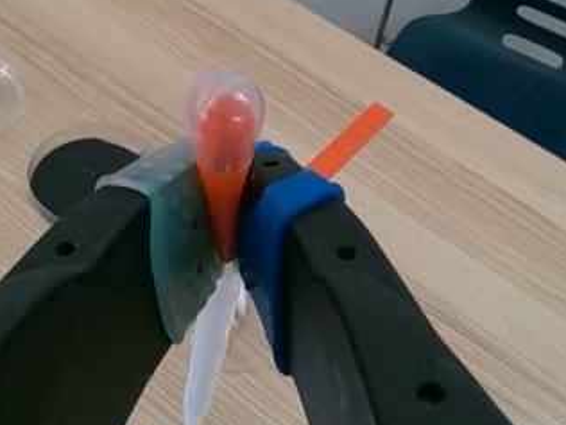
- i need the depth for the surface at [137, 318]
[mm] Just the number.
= 97
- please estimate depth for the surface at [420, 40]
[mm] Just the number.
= 1152
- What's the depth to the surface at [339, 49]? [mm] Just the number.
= 597
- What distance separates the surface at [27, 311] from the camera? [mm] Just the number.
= 74
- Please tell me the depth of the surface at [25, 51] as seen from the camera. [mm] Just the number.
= 524
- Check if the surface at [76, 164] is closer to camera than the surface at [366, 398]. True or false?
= false
